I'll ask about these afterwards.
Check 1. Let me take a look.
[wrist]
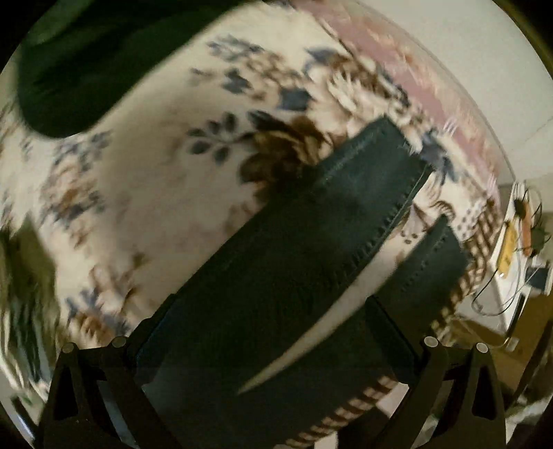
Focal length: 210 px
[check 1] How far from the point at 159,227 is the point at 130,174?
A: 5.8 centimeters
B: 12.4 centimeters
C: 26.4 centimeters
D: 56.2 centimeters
A
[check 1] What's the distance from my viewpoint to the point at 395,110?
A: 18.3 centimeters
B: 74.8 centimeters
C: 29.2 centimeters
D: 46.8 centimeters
A
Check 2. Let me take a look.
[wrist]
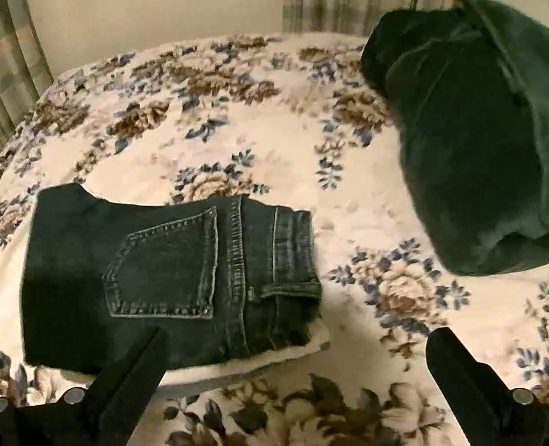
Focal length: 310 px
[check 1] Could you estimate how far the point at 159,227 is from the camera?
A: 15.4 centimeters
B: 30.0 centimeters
A
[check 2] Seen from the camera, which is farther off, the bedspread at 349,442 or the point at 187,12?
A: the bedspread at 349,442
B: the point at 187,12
B
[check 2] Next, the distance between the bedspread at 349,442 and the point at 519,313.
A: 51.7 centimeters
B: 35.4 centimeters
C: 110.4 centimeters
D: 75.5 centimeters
B
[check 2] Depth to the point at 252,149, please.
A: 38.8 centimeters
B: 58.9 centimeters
B
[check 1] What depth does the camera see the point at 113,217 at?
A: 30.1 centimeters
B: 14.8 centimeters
B
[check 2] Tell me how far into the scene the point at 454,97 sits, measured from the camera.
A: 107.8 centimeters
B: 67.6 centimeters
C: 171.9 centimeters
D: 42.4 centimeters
D
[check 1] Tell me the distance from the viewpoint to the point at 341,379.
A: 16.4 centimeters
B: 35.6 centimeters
A
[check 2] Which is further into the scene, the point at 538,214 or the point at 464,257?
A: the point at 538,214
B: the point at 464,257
B
